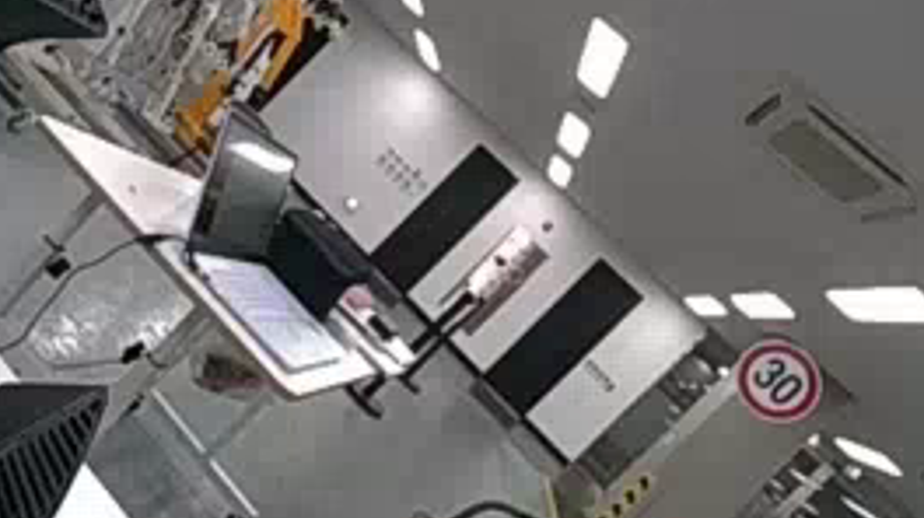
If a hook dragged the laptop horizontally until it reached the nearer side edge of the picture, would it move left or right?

left

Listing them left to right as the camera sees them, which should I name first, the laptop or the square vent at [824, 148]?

the laptop

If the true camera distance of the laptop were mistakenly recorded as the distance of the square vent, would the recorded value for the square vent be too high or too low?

too low

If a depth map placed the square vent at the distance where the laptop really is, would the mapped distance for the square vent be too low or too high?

too low

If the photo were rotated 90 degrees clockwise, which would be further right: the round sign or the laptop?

the laptop

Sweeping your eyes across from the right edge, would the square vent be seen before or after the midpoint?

before

